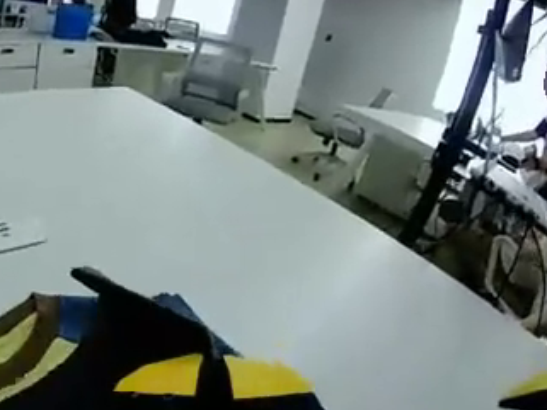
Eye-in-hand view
measured depth of the spot at <321, 77>	5.1 meters
measured depth of the spot at <128, 286>	0.3 meters
measured depth of the spot at <430, 349>	0.3 meters
measured depth of the spot at <249, 232>	0.4 meters
measured depth of the spot at <346, 191>	3.0 meters
measured depth of the spot at <387, 4>	4.3 meters
